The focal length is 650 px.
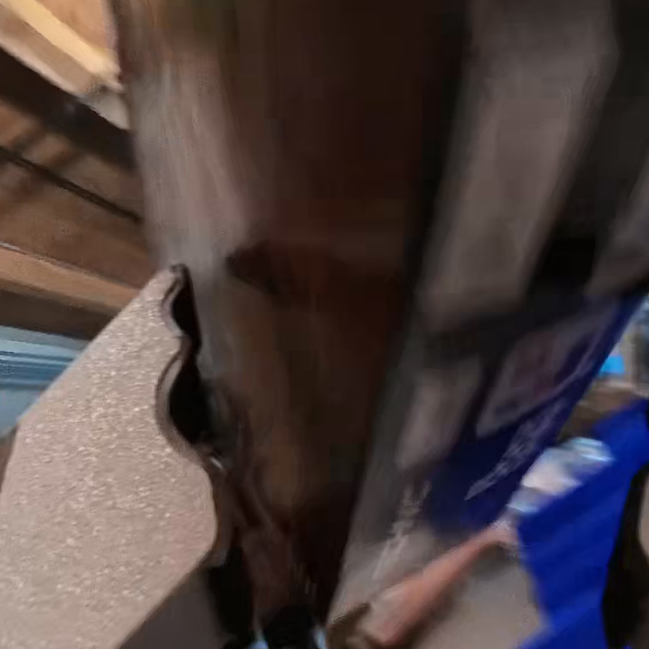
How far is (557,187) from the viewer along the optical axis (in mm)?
69

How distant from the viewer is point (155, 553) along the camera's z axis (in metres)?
0.07

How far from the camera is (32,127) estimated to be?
3.07 m

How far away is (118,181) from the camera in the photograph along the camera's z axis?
412.0cm

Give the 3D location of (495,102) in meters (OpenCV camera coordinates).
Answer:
(0.016, -0.020, 0.056)

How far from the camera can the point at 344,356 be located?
9.4 centimetres

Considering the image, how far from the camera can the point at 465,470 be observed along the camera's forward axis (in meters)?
0.12

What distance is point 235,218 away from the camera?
0.12 metres

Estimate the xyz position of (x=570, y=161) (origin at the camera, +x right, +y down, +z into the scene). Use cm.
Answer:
(2.8, -1.8, 6.7)

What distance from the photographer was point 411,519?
0.423 feet

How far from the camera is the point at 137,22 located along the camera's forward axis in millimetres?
143
